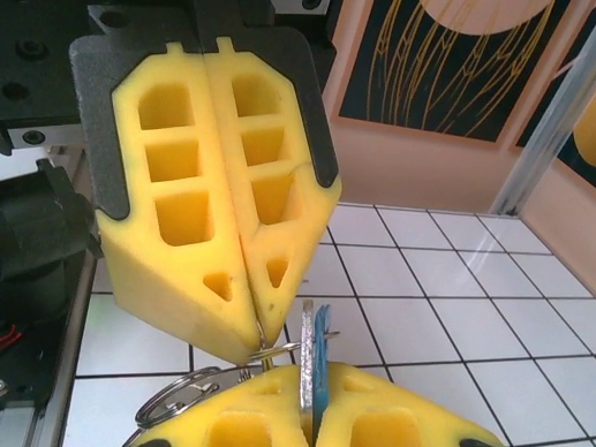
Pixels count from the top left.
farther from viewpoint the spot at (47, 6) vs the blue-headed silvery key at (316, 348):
the spot at (47, 6)
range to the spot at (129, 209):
8.4cm
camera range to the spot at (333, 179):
10.1cm
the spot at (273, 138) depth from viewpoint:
10.0cm
